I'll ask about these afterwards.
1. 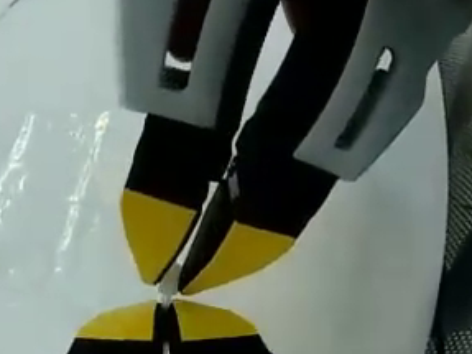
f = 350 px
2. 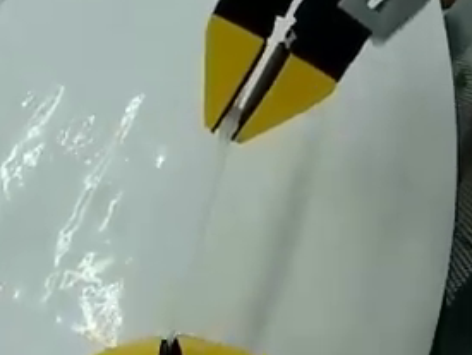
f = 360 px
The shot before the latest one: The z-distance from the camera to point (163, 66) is 3 inches.
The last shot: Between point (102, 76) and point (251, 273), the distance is 8 inches.
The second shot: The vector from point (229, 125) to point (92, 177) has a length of 5 inches.
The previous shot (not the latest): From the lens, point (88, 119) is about 11 inches away.
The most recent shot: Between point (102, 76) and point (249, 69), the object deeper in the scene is point (102, 76).
